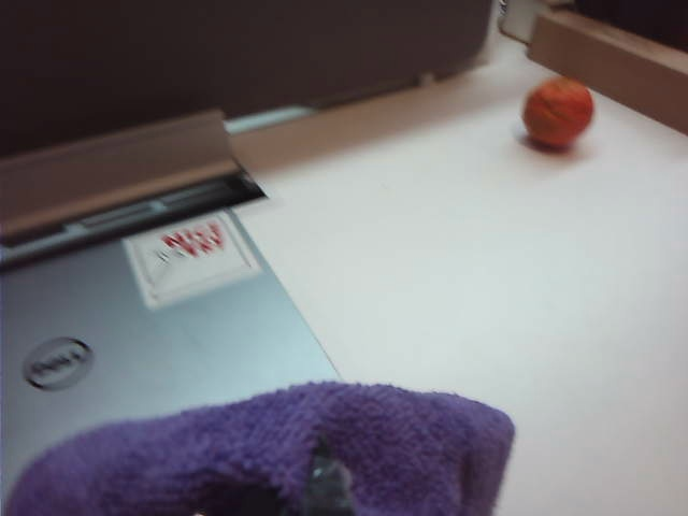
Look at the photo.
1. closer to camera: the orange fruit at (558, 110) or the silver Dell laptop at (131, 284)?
the silver Dell laptop
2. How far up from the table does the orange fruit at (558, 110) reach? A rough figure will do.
roughly 3 inches
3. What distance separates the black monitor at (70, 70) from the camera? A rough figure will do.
roughly 18 inches
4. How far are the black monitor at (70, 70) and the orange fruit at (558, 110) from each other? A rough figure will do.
roughly 20 inches
